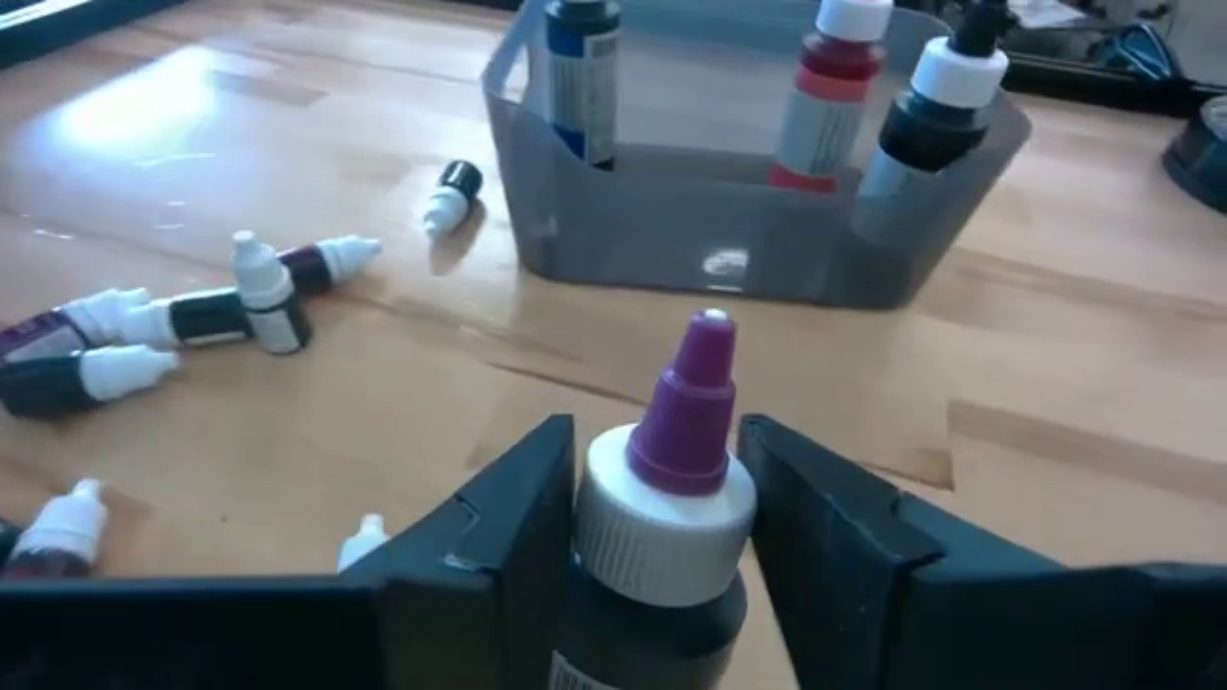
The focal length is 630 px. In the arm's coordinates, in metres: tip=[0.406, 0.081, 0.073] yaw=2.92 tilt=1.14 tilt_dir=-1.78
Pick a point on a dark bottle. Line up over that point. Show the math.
Dark bottle: at (670, 503)
Going straight down, the gripper lands at: (671, 450)
Gap right in the image ≈ -0.002 m
Gap up in the image ≈ -0.019 m
Image right, in the arm's axes = (cos(yaw), sin(yaw)) = (cos(2.92), sin(2.92)) = (-0.976, 0.220)
Image up, in the arm's axes = (-sin(yaw), cos(yaw)) = (-0.220, -0.976)
Move = gap right × image right + gap up × image up = -0.002 × (-0.976, 0.220) + (-0.019) × (-0.220, -0.976) = (0.006, 0.018) m
Target = tip + move = (0.406, 0.081) + (0.006, 0.018) = (0.412, 0.099) m
Length of the move = √(0.006² + 0.018²) = 0.019 m
Lined up already (within 0.02 m)? 0.019 < 0.02, so yes
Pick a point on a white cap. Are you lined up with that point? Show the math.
White cap: at (961, 73)
Going straight down, the gripper lands at: (671, 450)
Gap right in the image ≈ 0.107 m
Gap up in the image ≈ 0.147 m
Image right, in the arm's axes = (cos(yaw), sin(yaw)) = (cos(2.92), sin(2.92)) = (-0.976, 0.220)
Image up, in the arm's axes = (-sin(yaw), cos(yaw)) = (-0.220, -0.976)
Move = gap right × image right + gap up × image up = 0.107 × (-0.976, 0.220) + 0.147 × (-0.220, -0.976) = (-0.137, -0.120) m
Target = tip + move = (0.406, 0.081) + (-0.137, -0.120) = (0.269, -0.039) m
Length of the move = √((-0.137)² + (-0.120)²) = 0.182 m
Lined up (within 0.02 m)? 0.182 ≥ 0.02, so no
